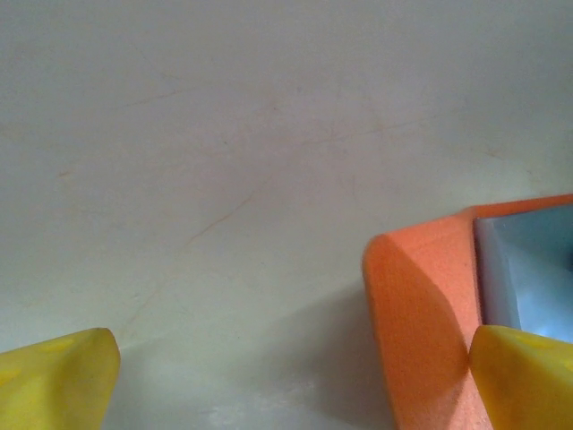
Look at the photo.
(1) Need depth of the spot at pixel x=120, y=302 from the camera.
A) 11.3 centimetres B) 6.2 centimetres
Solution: A) 11.3 centimetres
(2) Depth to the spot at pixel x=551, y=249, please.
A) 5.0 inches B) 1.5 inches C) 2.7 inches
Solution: A) 5.0 inches
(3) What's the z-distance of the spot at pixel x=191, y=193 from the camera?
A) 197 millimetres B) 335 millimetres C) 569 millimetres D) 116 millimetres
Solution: D) 116 millimetres
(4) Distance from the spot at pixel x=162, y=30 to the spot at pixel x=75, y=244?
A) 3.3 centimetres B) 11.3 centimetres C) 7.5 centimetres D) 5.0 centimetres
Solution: C) 7.5 centimetres
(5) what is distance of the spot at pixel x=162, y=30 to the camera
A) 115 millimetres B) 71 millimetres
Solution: A) 115 millimetres
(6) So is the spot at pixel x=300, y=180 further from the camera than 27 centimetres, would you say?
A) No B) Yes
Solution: A) No
